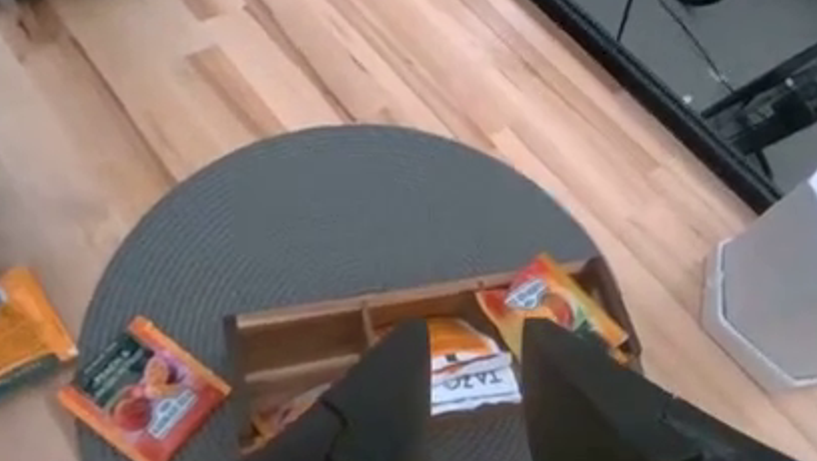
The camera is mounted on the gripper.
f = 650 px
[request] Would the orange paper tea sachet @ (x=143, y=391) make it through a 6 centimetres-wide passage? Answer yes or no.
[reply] no
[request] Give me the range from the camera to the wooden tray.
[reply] 39.5 centimetres
